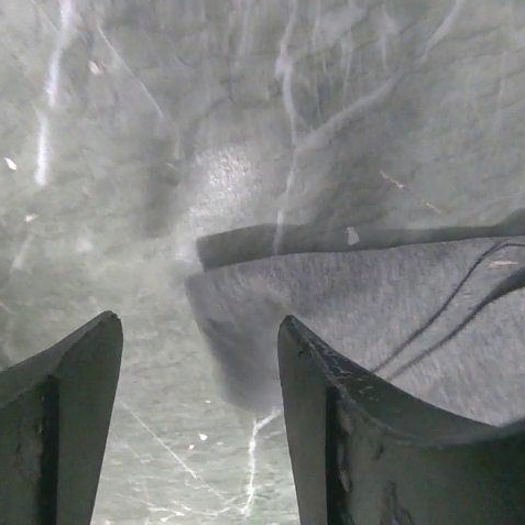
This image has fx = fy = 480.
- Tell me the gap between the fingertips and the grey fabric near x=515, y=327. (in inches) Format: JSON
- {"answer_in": 3.9}
